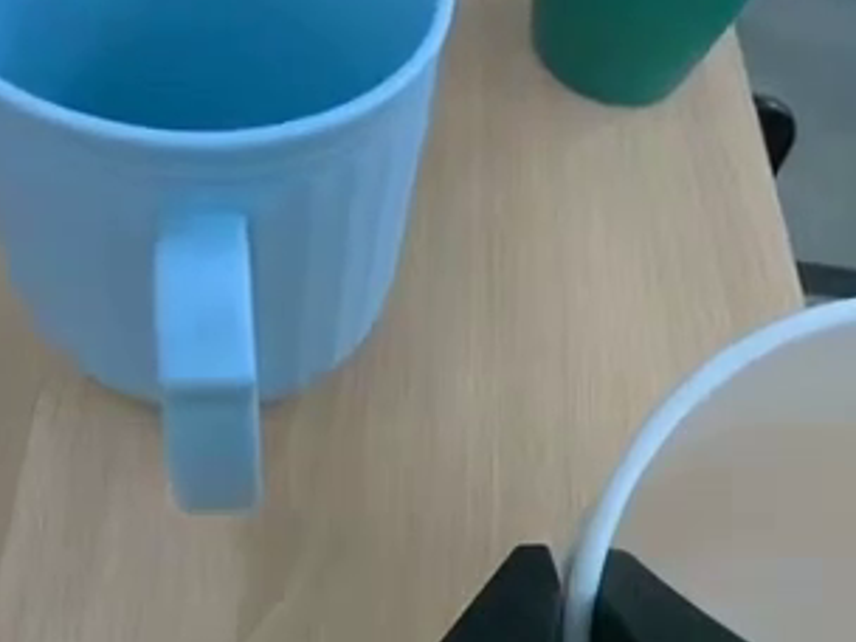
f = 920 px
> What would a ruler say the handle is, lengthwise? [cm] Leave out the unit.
4.6
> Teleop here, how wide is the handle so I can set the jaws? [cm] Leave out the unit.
1.3
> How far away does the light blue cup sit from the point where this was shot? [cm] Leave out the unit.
19.8
